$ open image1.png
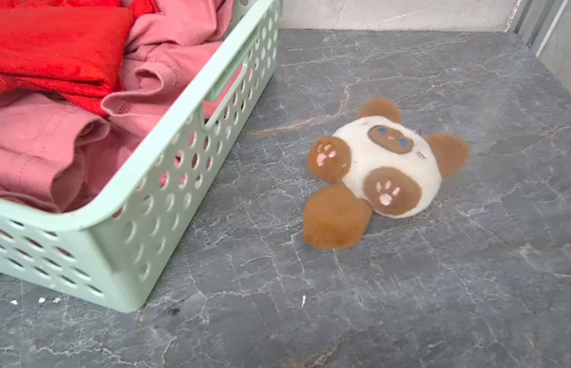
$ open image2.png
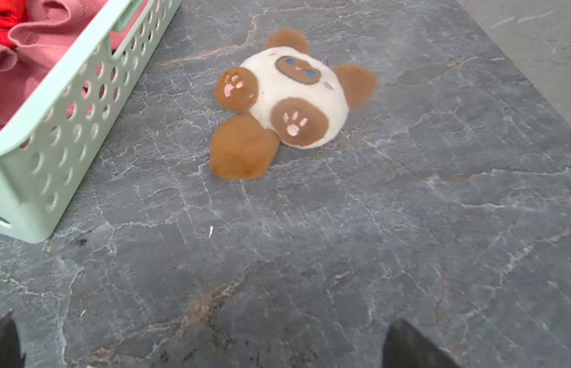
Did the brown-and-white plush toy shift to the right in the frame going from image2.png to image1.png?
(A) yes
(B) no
A
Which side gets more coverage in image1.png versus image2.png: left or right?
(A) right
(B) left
B
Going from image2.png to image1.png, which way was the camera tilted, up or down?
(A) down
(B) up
B
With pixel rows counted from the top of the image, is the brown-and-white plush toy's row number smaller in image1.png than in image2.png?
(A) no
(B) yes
A
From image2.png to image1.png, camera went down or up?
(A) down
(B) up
B
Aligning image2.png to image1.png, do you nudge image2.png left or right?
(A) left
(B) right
B
